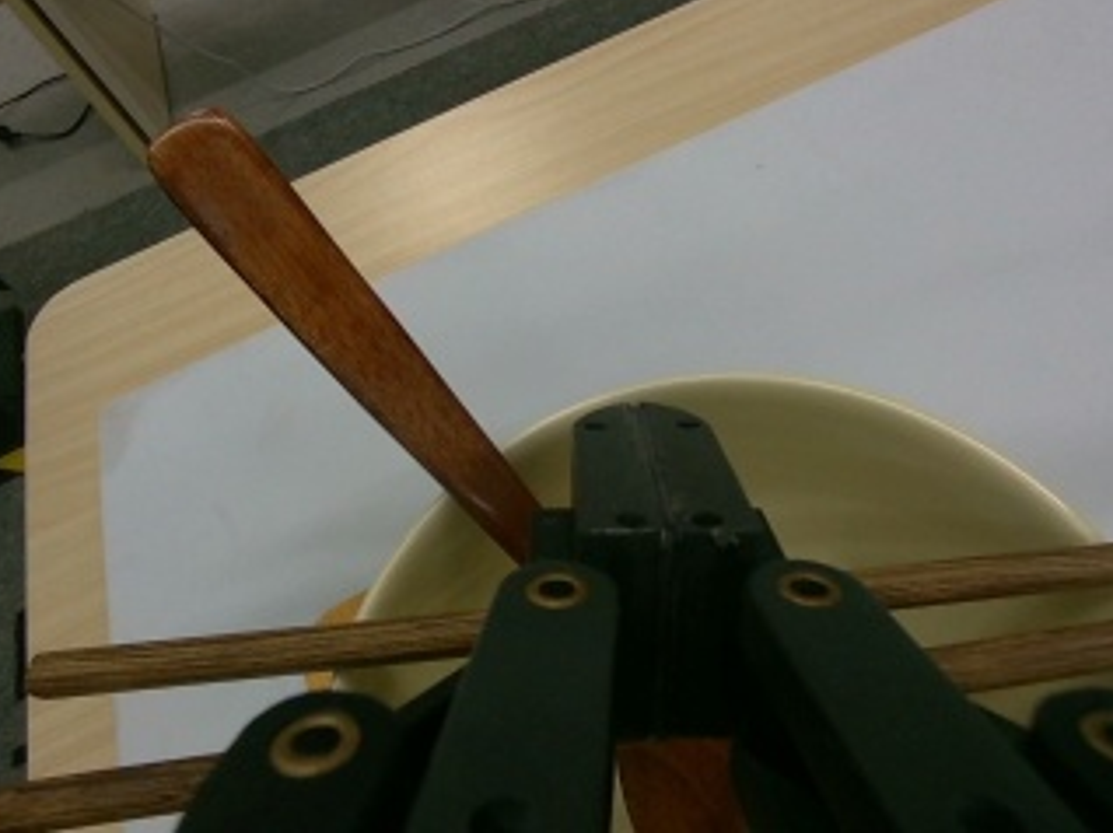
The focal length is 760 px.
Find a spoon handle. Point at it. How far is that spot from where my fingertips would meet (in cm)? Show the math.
Where the fingertips would meet: at (636, 464), depth ≈ 11.4 cm
Spoon handle: at (341, 323), depth ≈ 12.5 cm
Ahead = object depth − fingertip depth = 12.5 − 11.4 = 1.1 cm
Right of the fingertips ≈ -4.8 cm
Down from the fingertips ≈ -2.2 cm
Straight-line distance = √(ahead² + right² + down²) = √(1.1² + (-4.8)² + (-2.2)²) = 5.4 cm
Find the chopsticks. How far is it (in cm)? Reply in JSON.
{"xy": [1058, 568], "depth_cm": 8.4}
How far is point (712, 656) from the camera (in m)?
0.080
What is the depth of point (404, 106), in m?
1.391
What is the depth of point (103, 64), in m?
1.318
